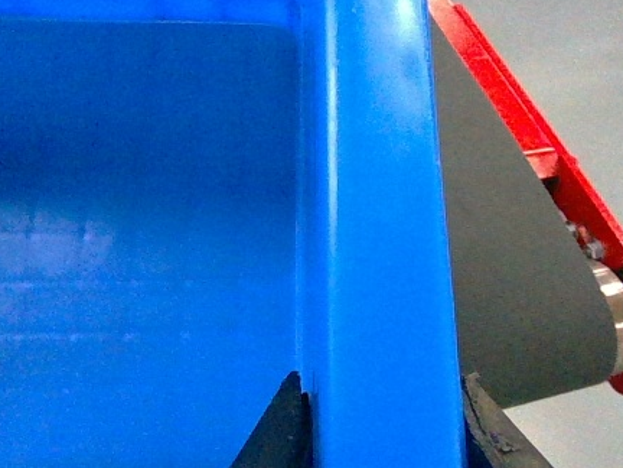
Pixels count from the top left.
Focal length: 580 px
The image puts the grey conveyor belt at pixel [506, 272] at a depth of 39.7 cm.
The point at [580, 228] sits 48.8 cm from the camera.
Between the point at [5, 0] and the point at [466, 201], the lens is nearest to the point at [5, 0].
The camera is separated from the point at [209, 67] by 26.4 cm.
